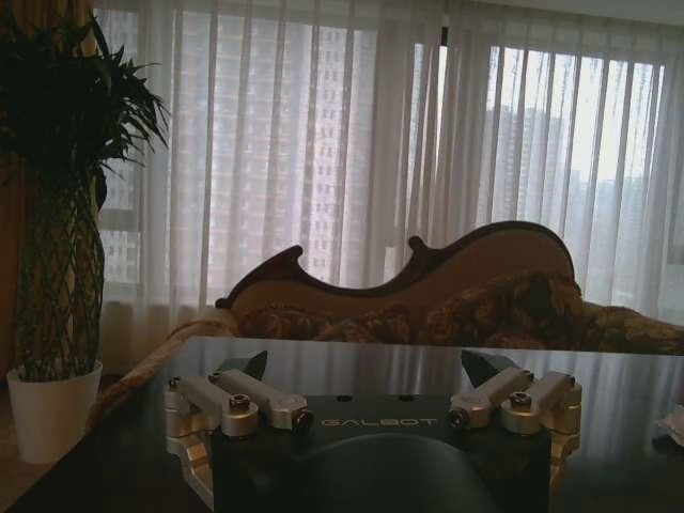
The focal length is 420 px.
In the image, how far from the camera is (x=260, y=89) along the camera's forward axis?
2.41 metres

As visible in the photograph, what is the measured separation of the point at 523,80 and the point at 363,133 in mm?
1056

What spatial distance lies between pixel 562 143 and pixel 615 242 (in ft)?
2.37

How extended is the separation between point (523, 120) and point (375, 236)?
3.864 feet

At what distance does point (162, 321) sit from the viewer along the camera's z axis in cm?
246.5

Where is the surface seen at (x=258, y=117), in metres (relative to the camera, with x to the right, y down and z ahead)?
(-0.489, -0.832, 2.420)

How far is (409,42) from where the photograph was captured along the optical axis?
97.45 inches

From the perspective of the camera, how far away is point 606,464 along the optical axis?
36.5cm

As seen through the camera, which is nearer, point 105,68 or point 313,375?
point 313,375

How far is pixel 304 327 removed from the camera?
1669 millimetres

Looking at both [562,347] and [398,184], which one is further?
[398,184]

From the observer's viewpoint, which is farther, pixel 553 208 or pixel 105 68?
pixel 553 208

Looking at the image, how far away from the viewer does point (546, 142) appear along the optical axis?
2627 mm

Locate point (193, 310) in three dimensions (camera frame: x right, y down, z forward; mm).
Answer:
(-870, 285, 2456)

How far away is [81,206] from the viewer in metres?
1.68

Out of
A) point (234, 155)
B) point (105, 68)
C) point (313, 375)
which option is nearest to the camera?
point (313, 375)

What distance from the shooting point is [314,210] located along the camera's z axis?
249.6cm

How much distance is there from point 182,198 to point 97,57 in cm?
100.9

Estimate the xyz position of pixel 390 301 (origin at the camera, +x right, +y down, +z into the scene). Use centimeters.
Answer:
(21.2, 18.0, 188.8)

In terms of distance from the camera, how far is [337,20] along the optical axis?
2.42 meters

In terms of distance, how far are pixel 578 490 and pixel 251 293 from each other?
1650 millimetres

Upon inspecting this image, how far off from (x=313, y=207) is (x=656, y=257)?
226.4 centimetres

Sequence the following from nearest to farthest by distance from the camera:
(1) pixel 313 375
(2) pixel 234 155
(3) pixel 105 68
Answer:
(1) pixel 313 375, (3) pixel 105 68, (2) pixel 234 155
